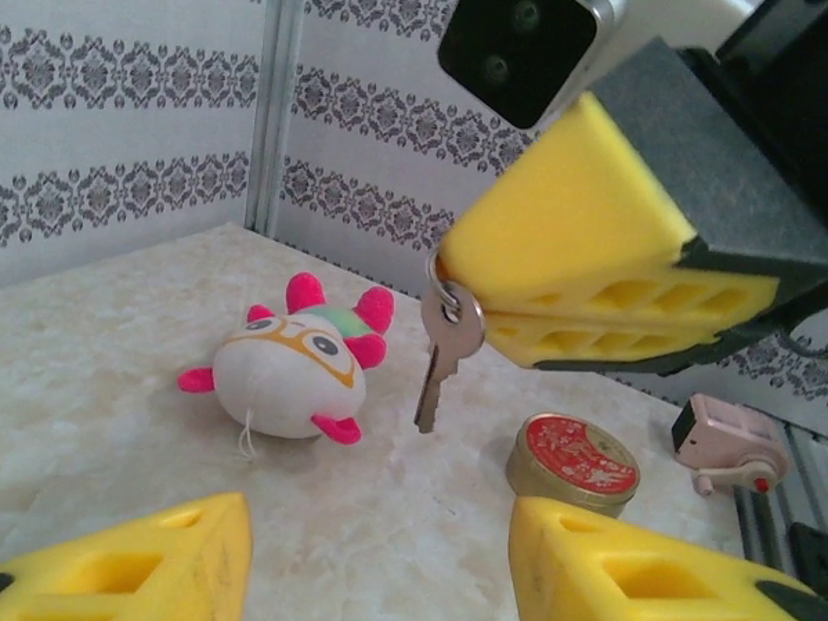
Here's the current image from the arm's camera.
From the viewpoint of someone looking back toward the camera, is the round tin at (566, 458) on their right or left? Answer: left
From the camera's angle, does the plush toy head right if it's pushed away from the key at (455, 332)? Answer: no
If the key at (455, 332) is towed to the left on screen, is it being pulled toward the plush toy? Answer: yes
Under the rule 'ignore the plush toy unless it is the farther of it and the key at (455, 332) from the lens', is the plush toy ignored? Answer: no
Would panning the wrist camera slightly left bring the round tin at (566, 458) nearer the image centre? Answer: no
